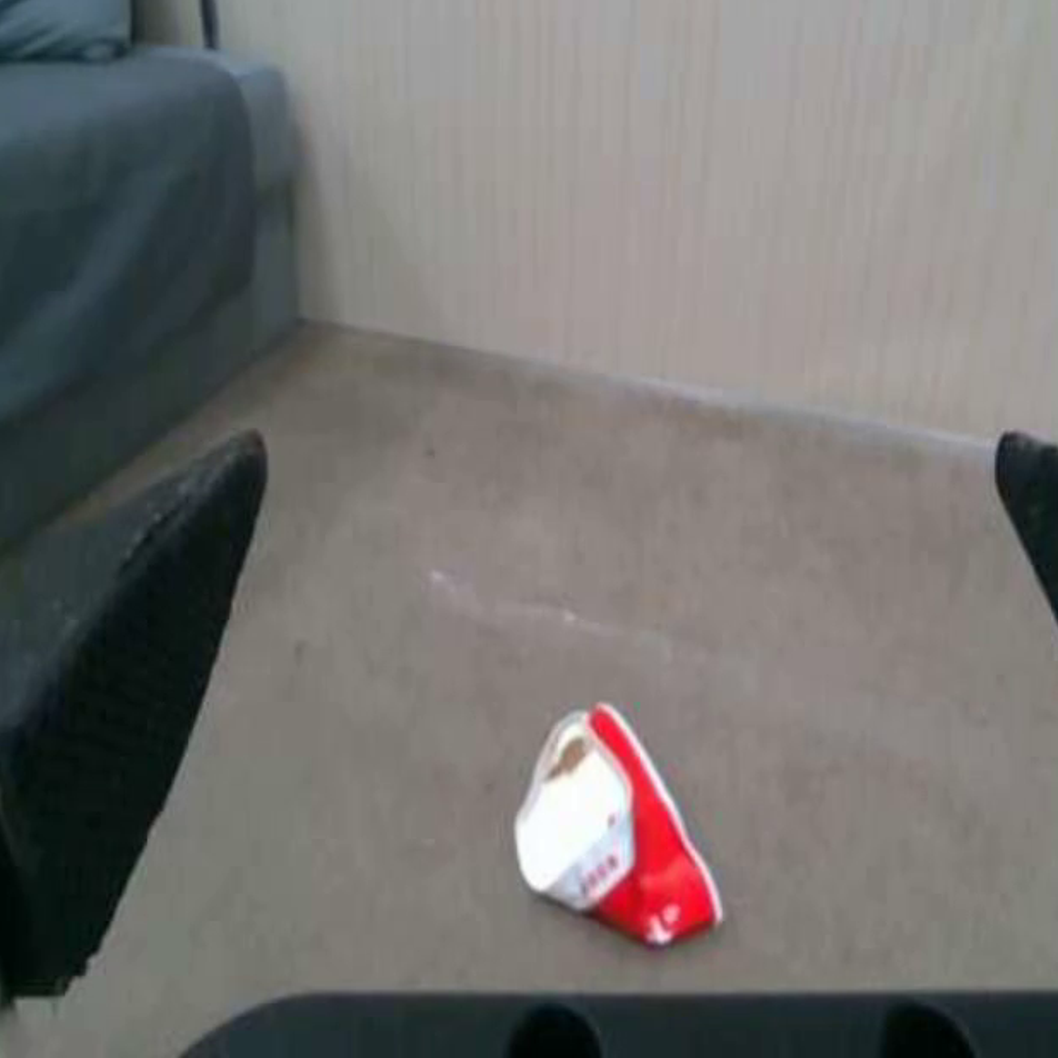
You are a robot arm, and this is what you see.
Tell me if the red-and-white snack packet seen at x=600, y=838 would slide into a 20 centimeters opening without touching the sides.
Yes.

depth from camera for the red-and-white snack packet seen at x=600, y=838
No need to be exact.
Approx. 54 centimeters.

